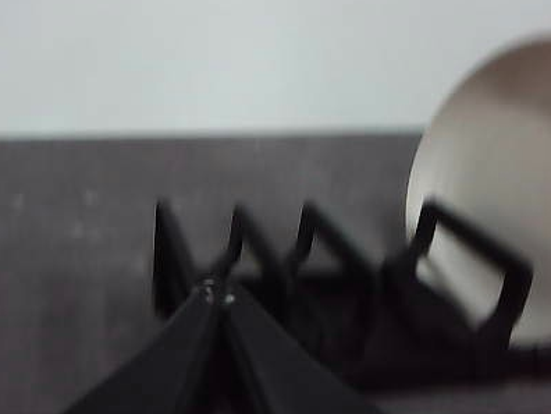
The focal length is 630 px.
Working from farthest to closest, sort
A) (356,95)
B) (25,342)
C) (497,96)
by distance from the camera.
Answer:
(356,95) > (497,96) > (25,342)

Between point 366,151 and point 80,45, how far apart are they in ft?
1.216

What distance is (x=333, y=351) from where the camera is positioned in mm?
362

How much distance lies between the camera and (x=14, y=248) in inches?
18.94

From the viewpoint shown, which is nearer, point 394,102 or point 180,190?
point 180,190

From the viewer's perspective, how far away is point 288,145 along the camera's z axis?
0.789 m

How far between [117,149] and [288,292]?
17.62 inches

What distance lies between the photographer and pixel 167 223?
38.0 cm

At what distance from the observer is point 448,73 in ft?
2.925

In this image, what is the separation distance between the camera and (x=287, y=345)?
4.00 inches

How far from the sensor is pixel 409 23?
0.840 metres

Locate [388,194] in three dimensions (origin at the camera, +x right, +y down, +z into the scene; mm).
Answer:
(117, -13, 668)

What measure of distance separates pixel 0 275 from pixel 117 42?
376mm

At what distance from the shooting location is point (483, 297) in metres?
0.423

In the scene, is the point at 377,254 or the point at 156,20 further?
the point at 156,20

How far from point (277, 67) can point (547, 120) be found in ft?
1.425

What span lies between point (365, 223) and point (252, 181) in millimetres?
133

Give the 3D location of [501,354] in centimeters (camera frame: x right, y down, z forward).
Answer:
(13.0, 8.5, 38.5)

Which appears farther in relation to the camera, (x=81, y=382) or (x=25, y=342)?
(x=25, y=342)

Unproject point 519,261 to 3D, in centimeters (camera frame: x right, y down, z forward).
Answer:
(13.9, 3.1, 38.0)

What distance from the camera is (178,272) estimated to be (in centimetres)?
33.7

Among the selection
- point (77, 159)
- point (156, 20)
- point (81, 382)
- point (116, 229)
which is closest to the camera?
point (81, 382)

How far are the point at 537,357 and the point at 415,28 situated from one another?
0.560 m
